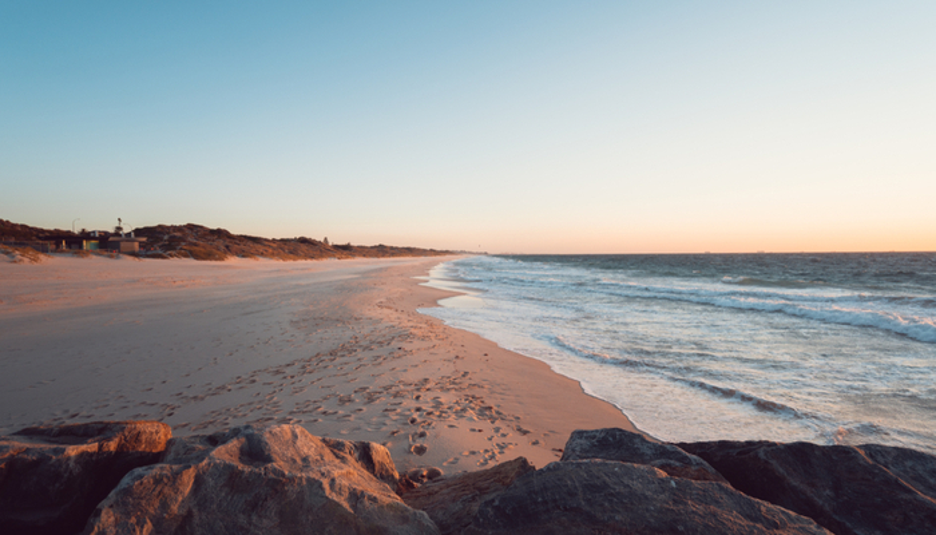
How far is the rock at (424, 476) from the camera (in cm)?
386.1
